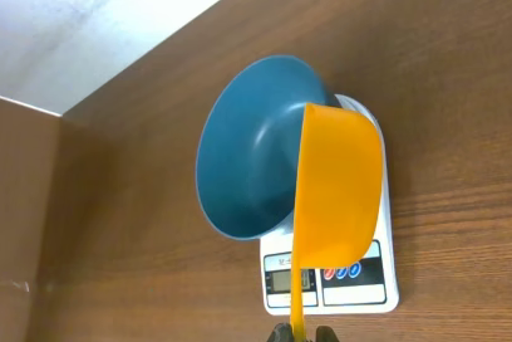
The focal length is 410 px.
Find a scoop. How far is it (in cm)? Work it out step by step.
Location: (340, 170)
Edge pixels: (294, 225), (373, 232)
Apparent size = √((373 − 294)² + (232 − 225)²) = 79 px
Real size ≈ 2.7 cm
Depth = focal length × real size ÷ apparent size = 410 × 2.7 ÷ 79 = 14.0 cm
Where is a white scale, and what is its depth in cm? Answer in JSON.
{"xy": [354, 289], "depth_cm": 36.9}
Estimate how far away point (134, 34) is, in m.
0.73
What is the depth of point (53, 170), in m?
0.97
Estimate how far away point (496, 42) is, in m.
0.35
